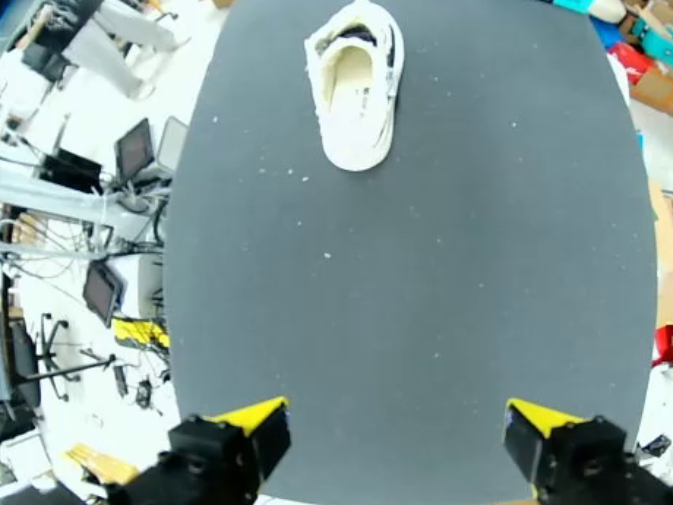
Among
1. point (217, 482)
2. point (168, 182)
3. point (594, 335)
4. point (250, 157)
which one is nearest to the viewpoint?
point (217, 482)

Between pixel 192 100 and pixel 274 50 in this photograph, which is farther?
pixel 192 100

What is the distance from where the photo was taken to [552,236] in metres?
0.290

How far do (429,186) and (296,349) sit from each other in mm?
236

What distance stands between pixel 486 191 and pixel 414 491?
0.376m

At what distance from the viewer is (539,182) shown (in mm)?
300

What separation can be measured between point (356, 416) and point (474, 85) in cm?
43.7

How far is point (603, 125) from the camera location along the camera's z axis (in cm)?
28.7

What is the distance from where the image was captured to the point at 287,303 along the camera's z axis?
0.344 metres

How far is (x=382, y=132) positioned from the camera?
1.047 feet

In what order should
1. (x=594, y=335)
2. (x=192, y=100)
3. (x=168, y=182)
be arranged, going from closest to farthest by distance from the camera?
(x=594, y=335) < (x=168, y=182) < (x=192, y=100)

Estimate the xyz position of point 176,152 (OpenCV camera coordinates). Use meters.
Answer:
(-0.658, -0.409, 1.076)

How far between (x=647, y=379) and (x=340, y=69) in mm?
577

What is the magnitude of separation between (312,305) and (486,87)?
35.3 centimetres

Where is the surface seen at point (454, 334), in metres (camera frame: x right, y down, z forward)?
(0.125, 0.087, 0.302)

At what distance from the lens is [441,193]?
322 millimetres

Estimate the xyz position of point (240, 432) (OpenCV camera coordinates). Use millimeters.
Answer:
(-28, 47, 71)

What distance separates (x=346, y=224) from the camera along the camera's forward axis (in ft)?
1.117

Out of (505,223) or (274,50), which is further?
(274,50)

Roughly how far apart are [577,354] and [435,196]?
0.843 ft

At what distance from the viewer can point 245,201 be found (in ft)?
1.221

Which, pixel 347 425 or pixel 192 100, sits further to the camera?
pixel 192 100

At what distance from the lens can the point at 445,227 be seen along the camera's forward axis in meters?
0.317
